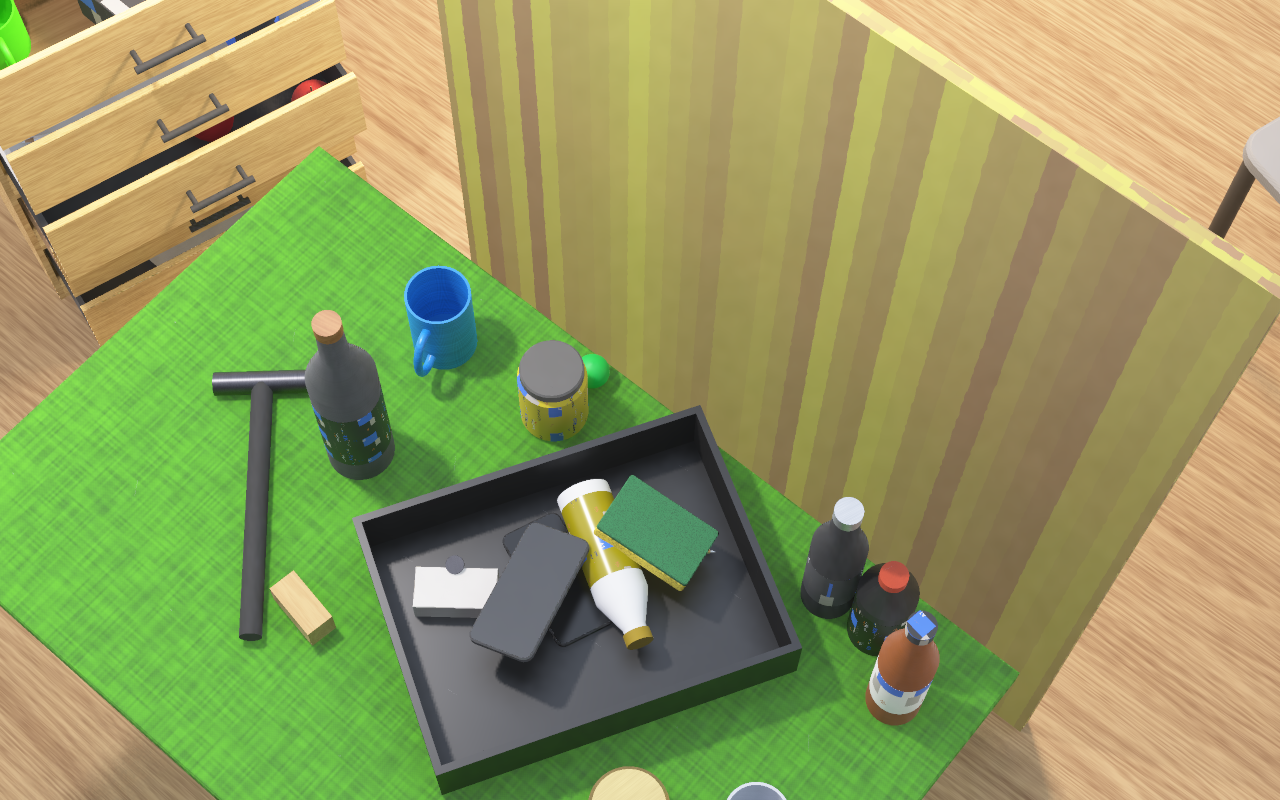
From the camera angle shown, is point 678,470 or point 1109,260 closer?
point 1109,260

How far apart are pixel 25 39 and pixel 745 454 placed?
1145mm

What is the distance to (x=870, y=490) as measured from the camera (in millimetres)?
2675

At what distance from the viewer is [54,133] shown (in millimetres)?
2679

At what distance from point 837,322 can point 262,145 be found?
3.219 ft

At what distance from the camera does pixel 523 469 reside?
217.7cm

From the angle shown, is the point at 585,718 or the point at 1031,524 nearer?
the point at 585,718

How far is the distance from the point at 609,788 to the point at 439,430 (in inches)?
18.43

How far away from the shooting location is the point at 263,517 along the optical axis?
220.8 cm

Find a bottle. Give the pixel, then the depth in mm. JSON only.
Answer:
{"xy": [881, 605], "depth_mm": 2057}

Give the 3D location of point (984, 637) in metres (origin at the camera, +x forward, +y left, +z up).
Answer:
(2.775, -0.477, -0.329)

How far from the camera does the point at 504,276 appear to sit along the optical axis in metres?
3.018

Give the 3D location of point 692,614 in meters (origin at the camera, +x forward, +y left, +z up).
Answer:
(2.181, -0.057, -0.234)

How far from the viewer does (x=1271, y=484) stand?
3119 millimetres

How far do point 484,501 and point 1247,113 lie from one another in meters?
1.815

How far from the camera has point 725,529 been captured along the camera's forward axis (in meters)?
2.226

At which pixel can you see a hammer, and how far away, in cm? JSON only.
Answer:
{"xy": [257, 480], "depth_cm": 222.2}

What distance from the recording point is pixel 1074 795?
2899 mm

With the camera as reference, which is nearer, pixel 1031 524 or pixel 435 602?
pixel 435 602
